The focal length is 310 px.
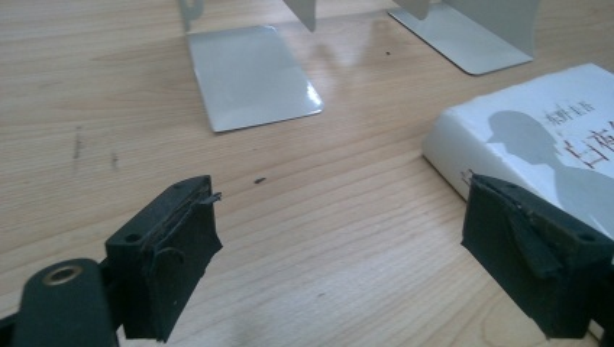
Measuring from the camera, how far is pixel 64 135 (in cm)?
19.7

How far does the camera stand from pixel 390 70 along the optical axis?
27.4cm

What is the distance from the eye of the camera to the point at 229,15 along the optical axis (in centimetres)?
31.1

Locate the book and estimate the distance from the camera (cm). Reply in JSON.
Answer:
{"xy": [540, 142], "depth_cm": 17.0}

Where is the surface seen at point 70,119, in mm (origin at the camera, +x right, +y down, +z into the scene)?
(-156, -36, 206)

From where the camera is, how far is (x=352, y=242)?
16.8cm

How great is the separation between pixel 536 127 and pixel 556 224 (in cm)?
14.2

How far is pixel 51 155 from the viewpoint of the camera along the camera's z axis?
0.186 m

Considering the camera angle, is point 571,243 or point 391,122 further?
point 391,122

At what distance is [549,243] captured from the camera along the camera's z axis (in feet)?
0.219

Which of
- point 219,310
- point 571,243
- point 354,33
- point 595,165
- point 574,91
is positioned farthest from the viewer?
point 354,33

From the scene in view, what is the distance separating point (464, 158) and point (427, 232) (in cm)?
4.7

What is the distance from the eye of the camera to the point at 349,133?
220 mm

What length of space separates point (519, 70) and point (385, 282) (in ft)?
0.862

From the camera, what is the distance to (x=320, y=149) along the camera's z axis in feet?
0.683

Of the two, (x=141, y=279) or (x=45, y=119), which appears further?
(x=45, y=119)

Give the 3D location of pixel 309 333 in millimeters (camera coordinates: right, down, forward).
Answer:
(2, 71, 138)
